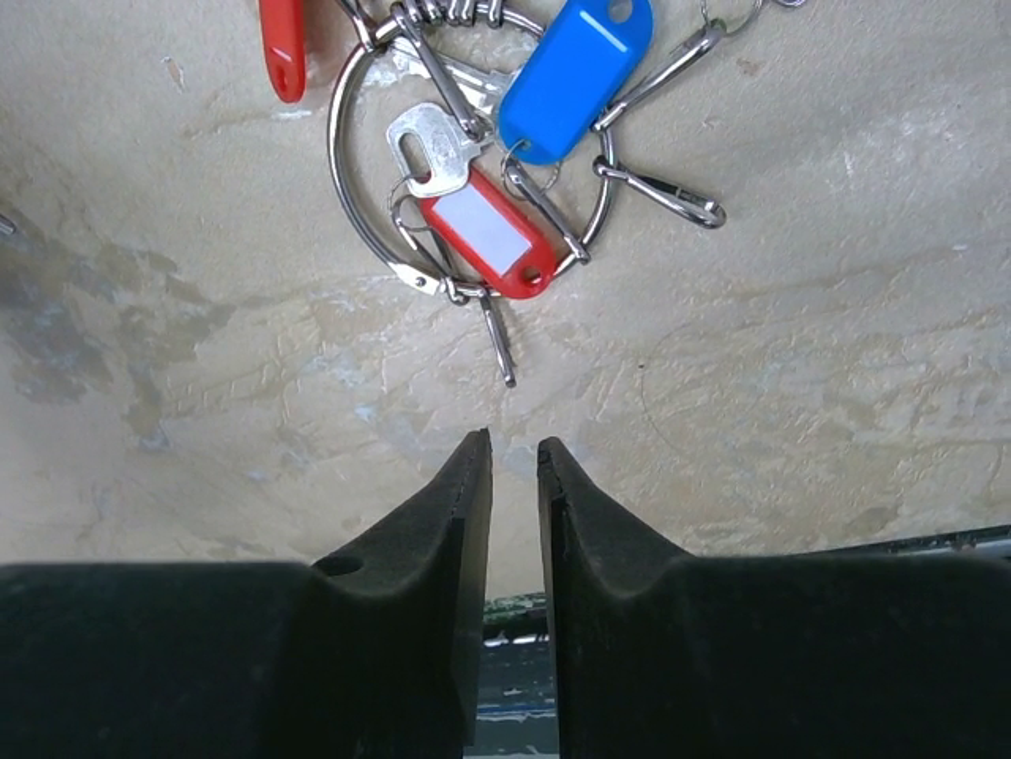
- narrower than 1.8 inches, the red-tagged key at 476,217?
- Yep.
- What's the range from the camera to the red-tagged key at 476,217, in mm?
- The depth is 185 millimeters.
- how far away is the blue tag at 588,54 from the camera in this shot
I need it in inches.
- Approximately 6 inches.
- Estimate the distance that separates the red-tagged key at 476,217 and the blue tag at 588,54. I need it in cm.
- Roughly 5 centimeters.
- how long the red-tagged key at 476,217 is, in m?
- That's around 0.04 meters.
